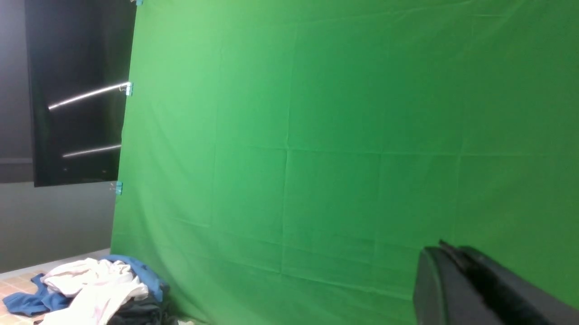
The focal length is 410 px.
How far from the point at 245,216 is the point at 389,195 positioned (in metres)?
0.266

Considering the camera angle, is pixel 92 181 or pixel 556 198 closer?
pixel 556 198

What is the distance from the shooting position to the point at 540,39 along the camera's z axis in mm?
570

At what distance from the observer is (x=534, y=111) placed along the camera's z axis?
0.574 meters

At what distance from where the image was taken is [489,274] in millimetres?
101

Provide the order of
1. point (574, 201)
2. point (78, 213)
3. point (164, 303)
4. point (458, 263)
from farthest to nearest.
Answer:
1. point (78, 213)
2. point (164, 303)
3. point (574, 201)
4. point (458, 263)

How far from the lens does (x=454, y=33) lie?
61.4 centimetres

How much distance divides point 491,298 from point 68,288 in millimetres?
821

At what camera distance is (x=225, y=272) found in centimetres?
77.9

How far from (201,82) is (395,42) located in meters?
0.368

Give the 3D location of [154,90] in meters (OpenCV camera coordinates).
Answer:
(-0.276, -0.157, 0.840)

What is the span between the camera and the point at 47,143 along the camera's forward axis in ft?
3.077

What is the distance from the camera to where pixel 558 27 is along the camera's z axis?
56.2 cm

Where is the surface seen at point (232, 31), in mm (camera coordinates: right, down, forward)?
(-105, -252, 765)

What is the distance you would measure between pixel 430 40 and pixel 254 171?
0.366 meters

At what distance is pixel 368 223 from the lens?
67.2cm

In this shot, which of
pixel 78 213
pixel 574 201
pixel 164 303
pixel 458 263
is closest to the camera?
pixel 458 263

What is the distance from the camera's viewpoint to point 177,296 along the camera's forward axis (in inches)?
32.30

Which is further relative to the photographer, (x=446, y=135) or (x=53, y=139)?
(x=53, y=139)

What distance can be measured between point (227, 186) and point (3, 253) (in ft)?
3.201

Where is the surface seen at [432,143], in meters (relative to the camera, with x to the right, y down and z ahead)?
(0.220, -0.035, 0.631)

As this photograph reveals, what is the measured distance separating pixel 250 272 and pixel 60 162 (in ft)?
1.780

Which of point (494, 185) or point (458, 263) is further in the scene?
point (494, 185)
